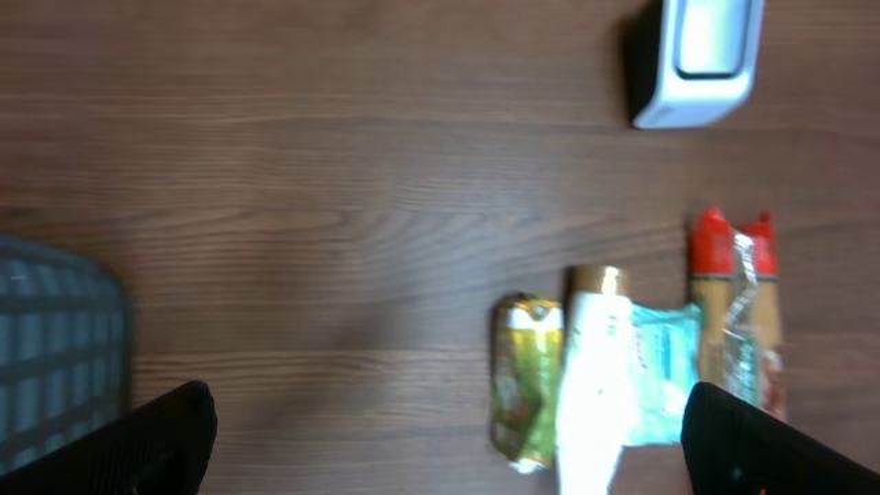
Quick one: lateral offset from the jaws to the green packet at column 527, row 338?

right 7.0 cm

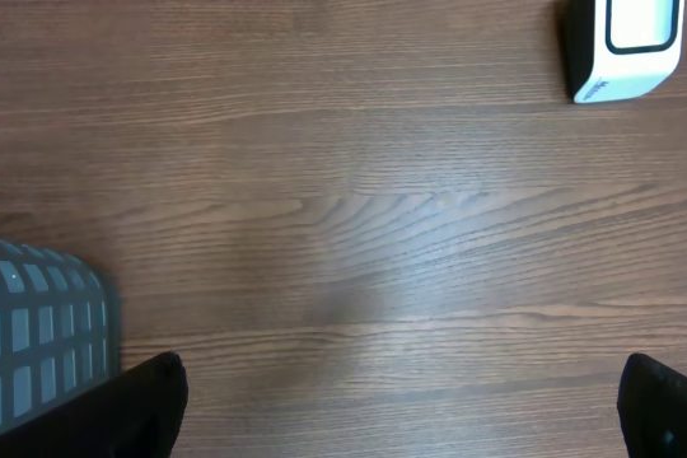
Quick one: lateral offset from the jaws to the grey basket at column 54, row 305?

left 23.7 cm

